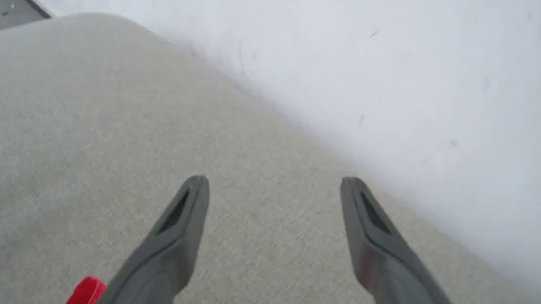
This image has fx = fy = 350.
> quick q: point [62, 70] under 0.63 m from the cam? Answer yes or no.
yes
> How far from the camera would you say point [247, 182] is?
0.385 m
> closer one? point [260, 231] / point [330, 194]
point [260, 231]
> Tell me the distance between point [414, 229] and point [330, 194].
0.101 m
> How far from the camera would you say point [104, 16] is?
0.681 m
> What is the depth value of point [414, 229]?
0.391 m
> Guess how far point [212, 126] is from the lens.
0.452 m
